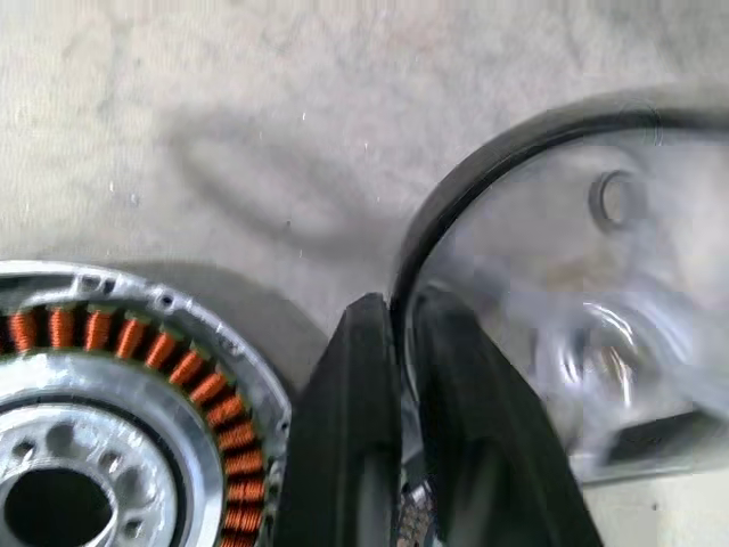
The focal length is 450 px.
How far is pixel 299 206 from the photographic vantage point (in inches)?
4.82

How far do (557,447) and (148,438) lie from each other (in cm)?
8.2

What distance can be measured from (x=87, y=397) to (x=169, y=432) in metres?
0.019

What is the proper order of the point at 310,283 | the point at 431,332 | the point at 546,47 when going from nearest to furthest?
1. the point at 431,332
2. the point at 310,283
3. the point at 546,47

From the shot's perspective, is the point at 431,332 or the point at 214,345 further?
the point at 214,345

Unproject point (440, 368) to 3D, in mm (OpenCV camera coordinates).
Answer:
(12, 15, 69)

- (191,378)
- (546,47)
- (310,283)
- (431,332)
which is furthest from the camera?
(546,47)

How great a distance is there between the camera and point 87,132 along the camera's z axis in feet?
0.357

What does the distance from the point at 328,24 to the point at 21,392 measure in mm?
119

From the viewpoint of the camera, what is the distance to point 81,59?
10.9cm

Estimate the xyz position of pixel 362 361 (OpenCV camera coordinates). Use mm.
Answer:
(0, 14, 70)

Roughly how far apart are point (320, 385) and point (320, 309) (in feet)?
0.177

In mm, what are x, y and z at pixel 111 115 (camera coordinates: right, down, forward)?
(-63, -39, 111)

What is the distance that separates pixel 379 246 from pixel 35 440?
9.1 centimetres

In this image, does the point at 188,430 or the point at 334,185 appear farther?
the point at 334,185

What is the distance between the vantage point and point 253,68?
0.397ft

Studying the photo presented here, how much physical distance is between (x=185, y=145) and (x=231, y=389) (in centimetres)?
6.3

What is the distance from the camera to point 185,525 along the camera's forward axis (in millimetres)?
100

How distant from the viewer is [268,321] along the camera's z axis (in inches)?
4.61

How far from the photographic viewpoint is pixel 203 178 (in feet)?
0.379

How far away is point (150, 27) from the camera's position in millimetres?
114

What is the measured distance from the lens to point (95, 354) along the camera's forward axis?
0.309 feet

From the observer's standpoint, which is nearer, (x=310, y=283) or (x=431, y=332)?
(x=431, y=332)
